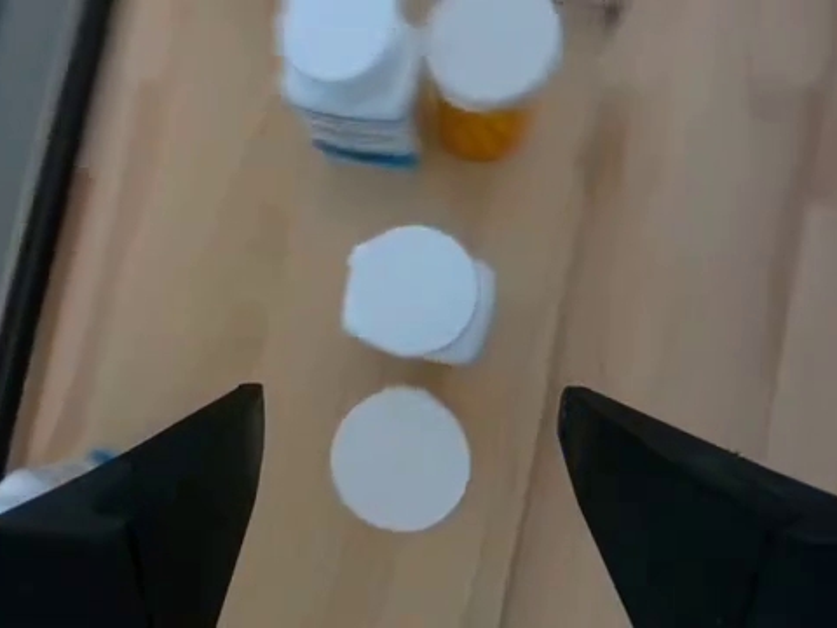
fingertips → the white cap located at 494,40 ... 13.8 centimeters.
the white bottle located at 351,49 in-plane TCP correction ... Left 1.7 centimeters, up 7.4 centimeters.
